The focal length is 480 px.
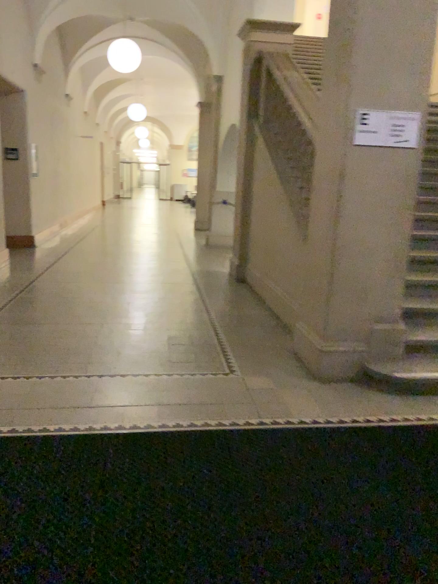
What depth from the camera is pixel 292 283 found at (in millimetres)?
4117

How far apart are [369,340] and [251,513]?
179 cm

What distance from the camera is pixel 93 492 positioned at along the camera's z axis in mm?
2104

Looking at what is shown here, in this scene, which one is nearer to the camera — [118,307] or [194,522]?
[194,522]

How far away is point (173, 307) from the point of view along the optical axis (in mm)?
4953

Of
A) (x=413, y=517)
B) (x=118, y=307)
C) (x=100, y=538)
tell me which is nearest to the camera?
(x=100, y=538)

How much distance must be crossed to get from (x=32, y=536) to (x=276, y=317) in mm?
3385

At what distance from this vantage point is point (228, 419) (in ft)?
9.14

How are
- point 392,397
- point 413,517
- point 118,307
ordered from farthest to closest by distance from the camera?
point 118,307
point 392,397
point 413,517

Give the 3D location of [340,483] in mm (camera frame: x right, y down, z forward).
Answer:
(568, 923, 2254)

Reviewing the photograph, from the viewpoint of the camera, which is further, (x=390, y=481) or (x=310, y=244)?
(x=310, y=244)

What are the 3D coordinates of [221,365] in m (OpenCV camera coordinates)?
(0.02, 0.59, 3.58)

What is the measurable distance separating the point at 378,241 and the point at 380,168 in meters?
0.48

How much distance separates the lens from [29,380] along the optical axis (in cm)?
318

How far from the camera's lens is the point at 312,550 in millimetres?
1838

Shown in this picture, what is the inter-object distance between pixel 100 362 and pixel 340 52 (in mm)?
2653

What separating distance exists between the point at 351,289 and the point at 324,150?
98 cm

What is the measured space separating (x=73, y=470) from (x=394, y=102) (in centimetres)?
285

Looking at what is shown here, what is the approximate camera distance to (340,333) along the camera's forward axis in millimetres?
3400

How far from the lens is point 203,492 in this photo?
2143 millimetres

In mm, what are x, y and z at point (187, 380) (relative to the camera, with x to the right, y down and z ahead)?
(-210, 645, 3271)

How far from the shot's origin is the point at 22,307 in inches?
189

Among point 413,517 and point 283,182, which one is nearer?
point 413,517
